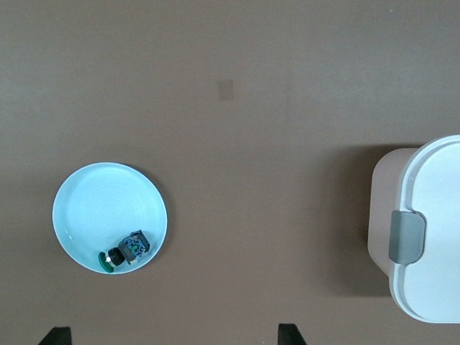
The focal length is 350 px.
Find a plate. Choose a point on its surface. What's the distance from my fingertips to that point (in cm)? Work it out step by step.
Where the fingertips would meet: at (177, 332), depth ~ 16.4 cm
Plate: at (107, 200), depth ~ 56.6 cm
Ahead = object depth - fingertip depth = 56.6 - 16.4 = 40.2 cm
Right of the fingertips ~ -13.8 cm
Down from the fingertips ~ -6.0 cm
Distance = sqrt(ahead**2 + right**2 + down**2) = sqrt(40.2**2 + (-13.8)**2 + (-6.0)**2) = 42.9 cm
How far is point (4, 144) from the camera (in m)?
0.556
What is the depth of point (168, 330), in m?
0.614
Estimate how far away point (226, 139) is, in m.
0.545
